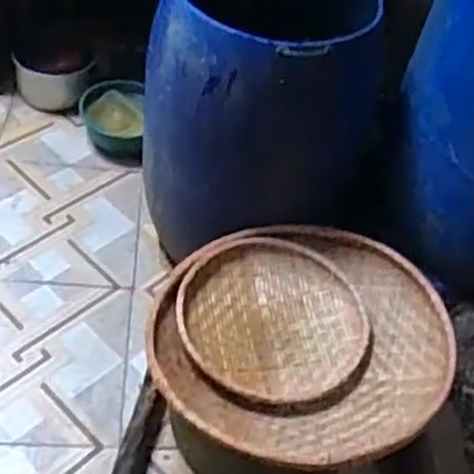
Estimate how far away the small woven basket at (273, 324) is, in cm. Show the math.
Opposite edges: (176, 325), (371, 326)
Actual span ~ 38.5 cm
Apparent span = sqrt((371 - 176)**2 + (326 - 325)**2) = 195 px
Focal length ~ 750 px
Depth = focal length * actual span / apparent span = 750 * 38.5 / 195 = 148.1 cm
